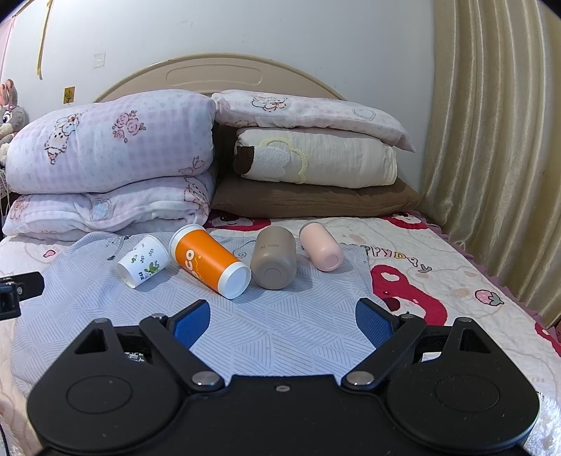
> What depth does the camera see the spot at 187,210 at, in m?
0.580
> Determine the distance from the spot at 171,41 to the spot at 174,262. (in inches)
40.8
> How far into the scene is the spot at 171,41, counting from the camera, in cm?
81.8
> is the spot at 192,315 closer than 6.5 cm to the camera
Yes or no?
No.
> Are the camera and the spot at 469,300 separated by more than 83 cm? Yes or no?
No.
